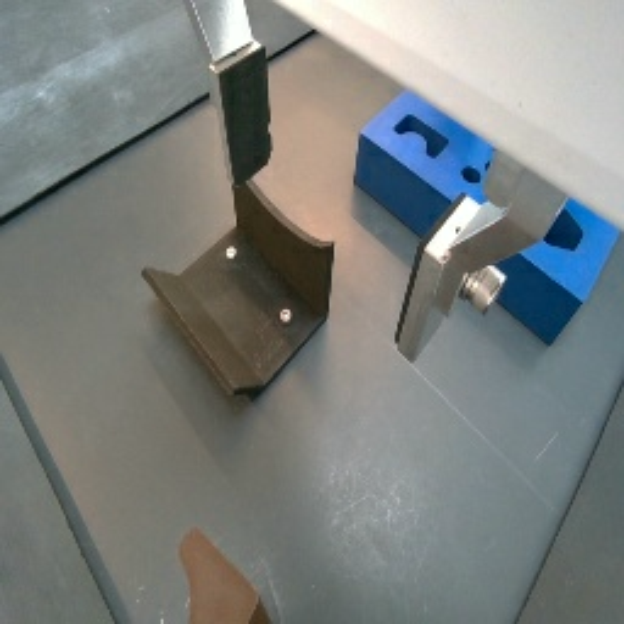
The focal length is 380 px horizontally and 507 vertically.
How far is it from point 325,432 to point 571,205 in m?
0.273

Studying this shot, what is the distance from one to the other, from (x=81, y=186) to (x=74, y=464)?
0.794 ft

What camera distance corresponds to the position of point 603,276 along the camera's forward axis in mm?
372

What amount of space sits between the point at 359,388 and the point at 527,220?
23.7 centimetres

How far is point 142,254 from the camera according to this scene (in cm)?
37.3

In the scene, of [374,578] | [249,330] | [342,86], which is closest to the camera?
[374,578]

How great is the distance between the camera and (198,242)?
38.2 centimetres

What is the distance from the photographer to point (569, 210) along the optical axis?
1.116 ft

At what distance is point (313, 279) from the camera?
1.043 ft

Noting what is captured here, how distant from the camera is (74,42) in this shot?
0.415m

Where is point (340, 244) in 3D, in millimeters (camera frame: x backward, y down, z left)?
(-384, -51, -35)

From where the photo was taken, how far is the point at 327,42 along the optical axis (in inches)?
21.99

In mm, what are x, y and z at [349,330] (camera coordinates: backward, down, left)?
(-339, 12, -40)

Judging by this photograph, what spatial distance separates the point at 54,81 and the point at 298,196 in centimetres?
27.9

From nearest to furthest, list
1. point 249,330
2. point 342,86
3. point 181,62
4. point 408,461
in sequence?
point 408,461 → point 249,330 → point 181,62 → point 342,86

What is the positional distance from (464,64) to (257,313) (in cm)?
28.0

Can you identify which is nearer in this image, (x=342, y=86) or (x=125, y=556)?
(x=125, y=556)

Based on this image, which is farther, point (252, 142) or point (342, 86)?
point (342, 86)

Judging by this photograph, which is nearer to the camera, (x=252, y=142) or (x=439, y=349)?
(x=252, y=142)

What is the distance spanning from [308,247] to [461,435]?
0.164m

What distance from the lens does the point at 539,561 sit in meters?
0.259

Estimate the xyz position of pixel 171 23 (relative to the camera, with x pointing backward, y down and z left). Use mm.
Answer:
(-463, -267, 164)

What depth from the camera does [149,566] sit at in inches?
9.99
